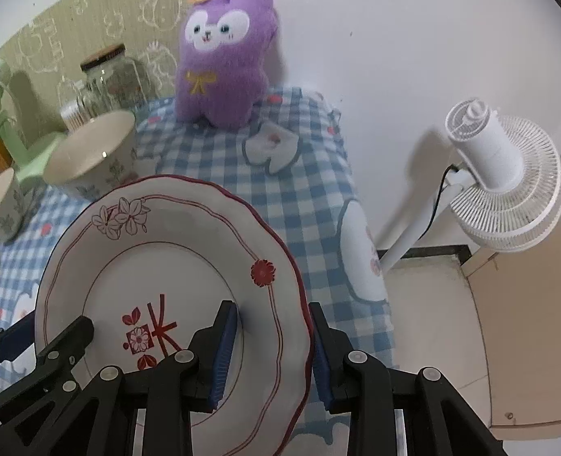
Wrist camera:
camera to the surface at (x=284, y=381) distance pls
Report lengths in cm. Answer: Approximately 9.0 cm.
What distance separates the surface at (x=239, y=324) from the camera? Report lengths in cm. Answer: It's roughly 12.0 cm from the lens.
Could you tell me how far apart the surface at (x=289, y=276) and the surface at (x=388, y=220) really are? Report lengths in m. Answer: Roughly 0.729 m.
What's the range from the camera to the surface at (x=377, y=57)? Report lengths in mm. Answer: About 337 mm from the camera.
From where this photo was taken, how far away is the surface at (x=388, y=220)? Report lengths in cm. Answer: About 75.1 cm from the camera.
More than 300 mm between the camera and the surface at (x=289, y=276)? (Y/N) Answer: N
